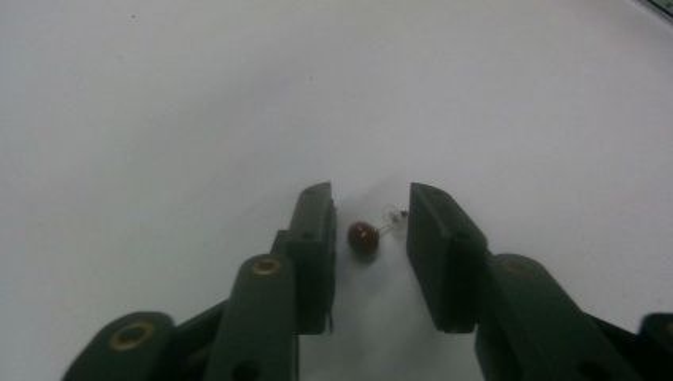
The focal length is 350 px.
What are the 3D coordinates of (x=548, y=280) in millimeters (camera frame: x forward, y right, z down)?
(61, 38, 16)

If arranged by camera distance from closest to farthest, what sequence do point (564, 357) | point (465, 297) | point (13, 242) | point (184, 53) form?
point (564, 357)
point (465, 297)
point (13, 242)
point (184, 53)

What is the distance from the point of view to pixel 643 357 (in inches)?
2.14

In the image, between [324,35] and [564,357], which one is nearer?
[564,357]

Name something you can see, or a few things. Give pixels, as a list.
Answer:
- clear backing (394,216)

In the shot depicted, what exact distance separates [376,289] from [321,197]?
0.039m

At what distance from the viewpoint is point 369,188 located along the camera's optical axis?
0.120 m

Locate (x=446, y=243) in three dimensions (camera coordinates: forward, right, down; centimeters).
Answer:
(7.1, 2.3, 1.1)

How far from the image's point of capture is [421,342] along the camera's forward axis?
0.103 meters

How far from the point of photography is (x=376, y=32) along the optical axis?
143 mm

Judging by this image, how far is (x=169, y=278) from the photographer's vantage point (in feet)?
0.368

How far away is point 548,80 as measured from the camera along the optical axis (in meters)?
0.132

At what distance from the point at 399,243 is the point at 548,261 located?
48 millimetres

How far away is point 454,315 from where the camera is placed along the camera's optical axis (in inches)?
2.92

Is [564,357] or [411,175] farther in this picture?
[411,175]

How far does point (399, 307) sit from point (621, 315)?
67 mm

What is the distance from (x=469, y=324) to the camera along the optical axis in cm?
7.4

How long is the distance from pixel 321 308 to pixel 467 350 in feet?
0.182
